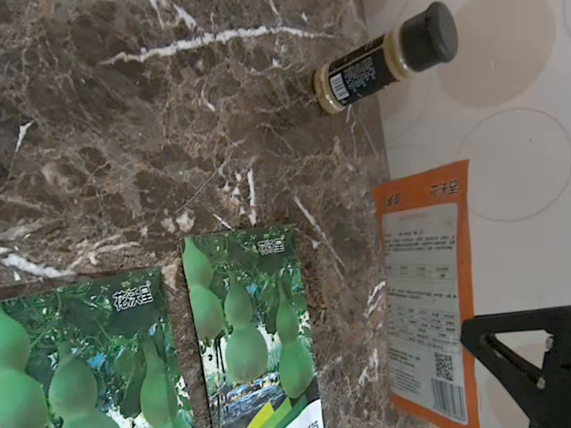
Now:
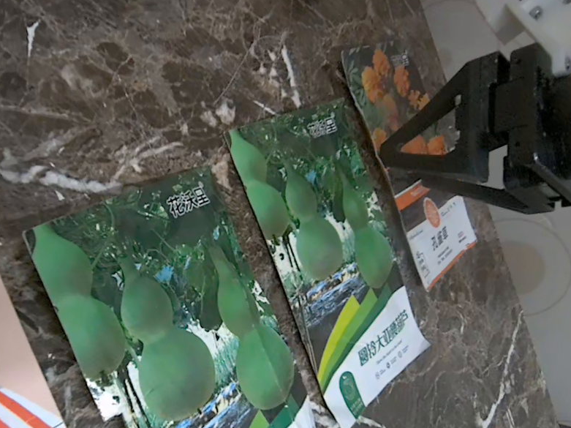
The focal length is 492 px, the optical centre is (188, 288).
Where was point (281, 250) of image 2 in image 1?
[211, 351]
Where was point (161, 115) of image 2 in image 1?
[125, 217]
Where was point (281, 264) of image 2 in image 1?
[208, 364]
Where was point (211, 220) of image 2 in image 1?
[151, 317]
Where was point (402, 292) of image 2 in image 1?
[317, 404]
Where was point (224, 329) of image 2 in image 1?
[142, 418]
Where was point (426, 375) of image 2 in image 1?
out of view
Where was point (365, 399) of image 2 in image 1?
out of view
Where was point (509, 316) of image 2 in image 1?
out of view
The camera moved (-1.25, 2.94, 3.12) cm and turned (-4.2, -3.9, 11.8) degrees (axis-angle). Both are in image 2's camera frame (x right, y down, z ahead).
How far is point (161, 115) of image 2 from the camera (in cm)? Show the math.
Same point in image 1: (125, 217)
Lens distortion: small, but non-square pixels can throw off triangulation
Estimated depth ≈ 24.8 cm
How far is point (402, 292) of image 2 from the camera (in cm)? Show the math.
Same point in image 1: (317, 404)
Lens distortion: small, but non-square pixels can throw off triangulation
Estimated depth ≈ 34.6 cm
